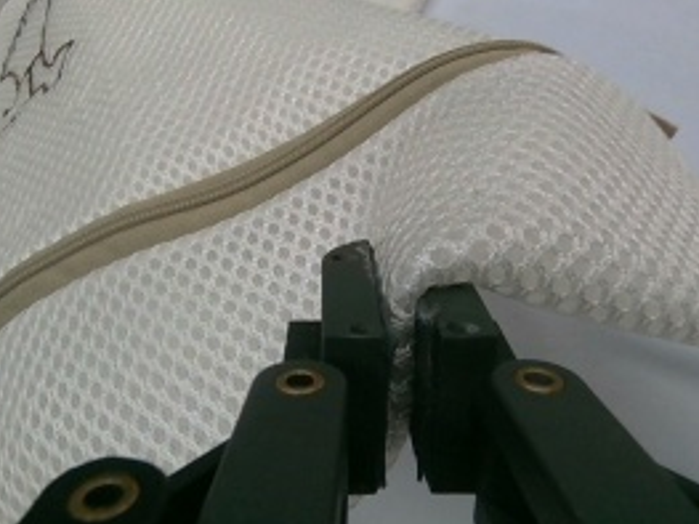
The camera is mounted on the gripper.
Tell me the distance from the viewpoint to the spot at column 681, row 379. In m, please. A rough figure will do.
0.18 m
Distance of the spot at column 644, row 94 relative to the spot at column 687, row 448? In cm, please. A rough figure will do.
15 cm
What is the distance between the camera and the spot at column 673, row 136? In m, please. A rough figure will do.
0.23 m
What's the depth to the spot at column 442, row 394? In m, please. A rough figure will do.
0.08 m
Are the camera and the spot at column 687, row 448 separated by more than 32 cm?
no
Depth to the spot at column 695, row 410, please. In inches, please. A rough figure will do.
7 in
